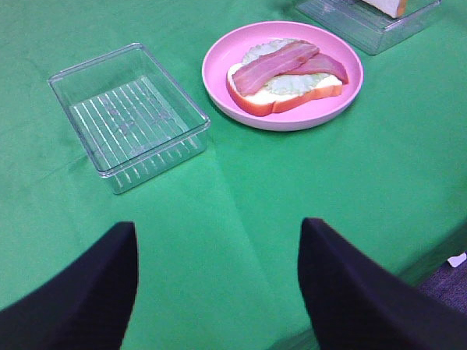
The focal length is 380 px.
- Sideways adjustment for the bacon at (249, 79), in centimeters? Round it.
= 5 right
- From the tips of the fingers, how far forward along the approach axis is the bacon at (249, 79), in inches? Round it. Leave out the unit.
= 16
